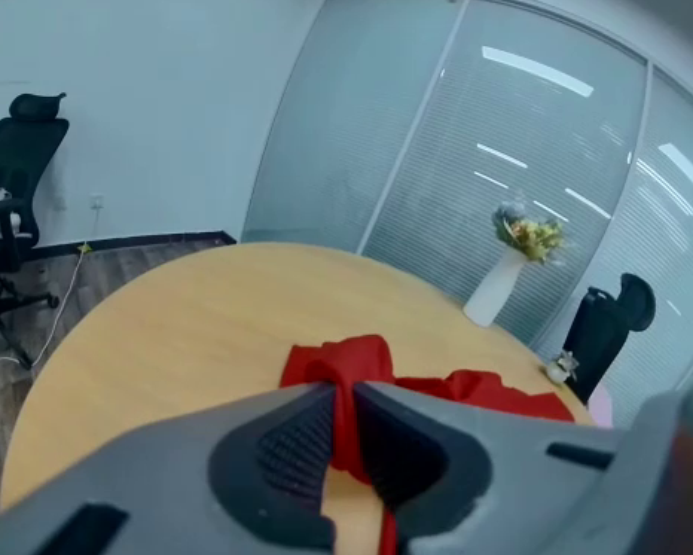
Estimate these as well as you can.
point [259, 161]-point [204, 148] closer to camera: Point [204, 148]
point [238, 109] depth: 1.26 m
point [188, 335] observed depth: 0.21 m
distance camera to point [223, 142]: 1.34 m
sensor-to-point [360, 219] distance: 1.30 m
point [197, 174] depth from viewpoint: 1.34 m
